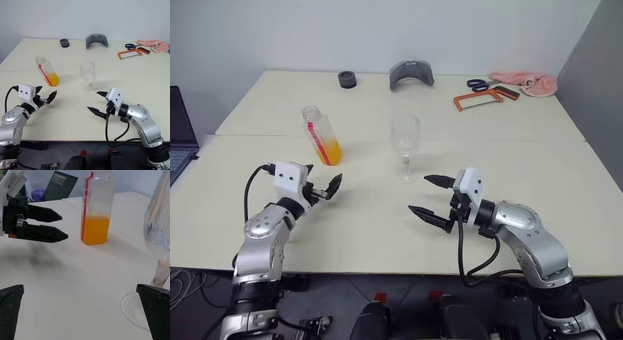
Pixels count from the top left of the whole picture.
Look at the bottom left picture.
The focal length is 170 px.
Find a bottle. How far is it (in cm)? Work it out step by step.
Location: (97, 206)
Edge pixels: (83, 206), (111, 209)
Size in the image = √((111 − 83)² + (209 − 206)²) = 28 px
Physical size ≈ 5.8 cm
Distance = focal length × physical size / size in the image = 170 × 5.8 / 28 = 35.2 cm
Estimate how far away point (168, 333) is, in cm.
7.4
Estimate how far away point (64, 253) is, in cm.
35.3
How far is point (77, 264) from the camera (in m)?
0.322
